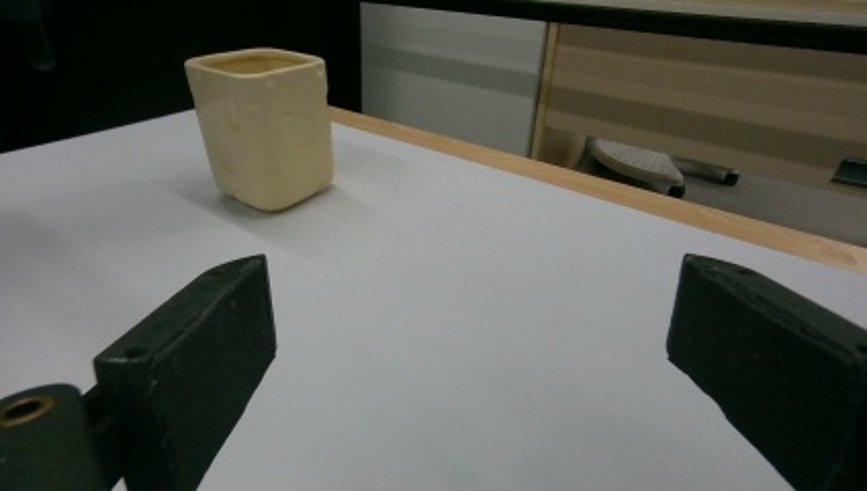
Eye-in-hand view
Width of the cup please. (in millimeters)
99 millimeters
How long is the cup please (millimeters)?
138 millimeters
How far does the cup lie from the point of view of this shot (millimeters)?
313 millimeters
